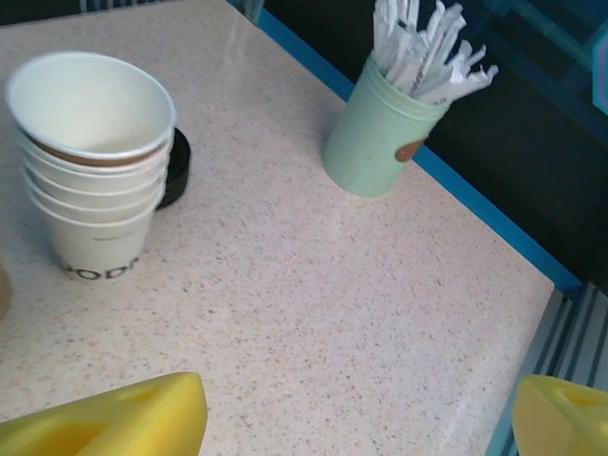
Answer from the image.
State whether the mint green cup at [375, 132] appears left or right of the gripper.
Right
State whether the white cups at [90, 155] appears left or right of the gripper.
Left
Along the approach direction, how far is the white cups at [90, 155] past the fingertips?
~16.7 centimetres
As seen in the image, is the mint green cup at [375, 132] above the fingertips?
Yes
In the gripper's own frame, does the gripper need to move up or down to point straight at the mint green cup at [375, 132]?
Down
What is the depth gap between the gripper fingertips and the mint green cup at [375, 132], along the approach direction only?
~43.7 centimetres
